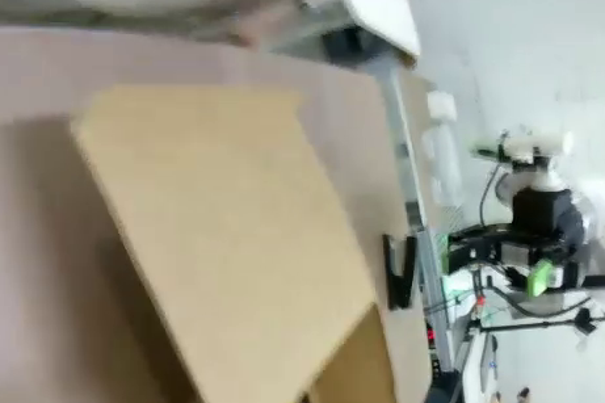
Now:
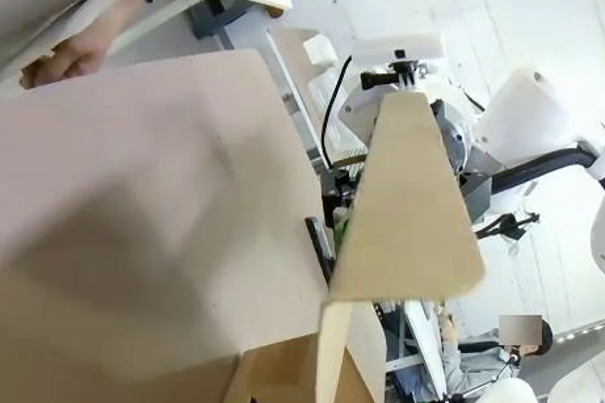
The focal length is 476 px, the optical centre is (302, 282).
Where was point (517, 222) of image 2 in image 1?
[591, 318]
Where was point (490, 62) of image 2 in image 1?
[601, 155]
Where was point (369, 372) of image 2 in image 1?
[405, 392]
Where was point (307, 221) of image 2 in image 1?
[385, 237]
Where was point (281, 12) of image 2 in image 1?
[412, 62]
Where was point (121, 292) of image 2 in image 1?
hidden
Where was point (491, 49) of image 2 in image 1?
[604, 143]
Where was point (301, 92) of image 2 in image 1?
[413, 138]
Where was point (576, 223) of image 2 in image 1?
out of view
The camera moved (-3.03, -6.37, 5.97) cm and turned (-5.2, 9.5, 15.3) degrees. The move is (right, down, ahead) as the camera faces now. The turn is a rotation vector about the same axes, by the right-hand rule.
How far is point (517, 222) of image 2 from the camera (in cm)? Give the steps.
In image 1: (591, 318)
Lens distortion: too large to triangulate
Depth ≈ 198.7 cm
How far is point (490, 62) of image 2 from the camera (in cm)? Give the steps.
In image 1: (601, 155)
Lens distortion: too large to triangulate
Depth ≈ 254.6 cm
